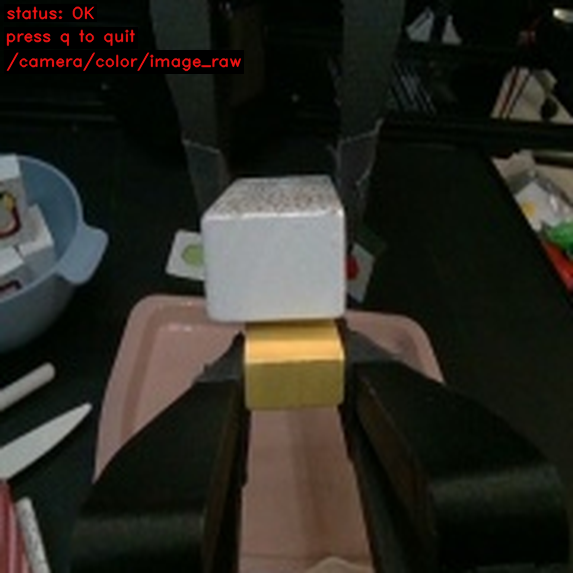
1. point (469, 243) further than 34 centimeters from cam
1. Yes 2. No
1
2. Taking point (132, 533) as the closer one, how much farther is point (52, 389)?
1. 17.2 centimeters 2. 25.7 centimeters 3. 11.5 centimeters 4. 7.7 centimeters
2
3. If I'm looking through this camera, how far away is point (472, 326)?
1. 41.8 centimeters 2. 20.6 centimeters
1
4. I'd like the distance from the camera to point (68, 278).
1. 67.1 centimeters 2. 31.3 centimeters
2
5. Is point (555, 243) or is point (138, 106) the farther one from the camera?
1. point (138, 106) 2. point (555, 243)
2
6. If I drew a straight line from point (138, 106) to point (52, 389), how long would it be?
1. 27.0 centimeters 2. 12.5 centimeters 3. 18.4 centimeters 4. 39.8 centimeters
1
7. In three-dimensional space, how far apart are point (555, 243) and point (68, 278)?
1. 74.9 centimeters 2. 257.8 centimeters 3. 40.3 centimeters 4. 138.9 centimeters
1
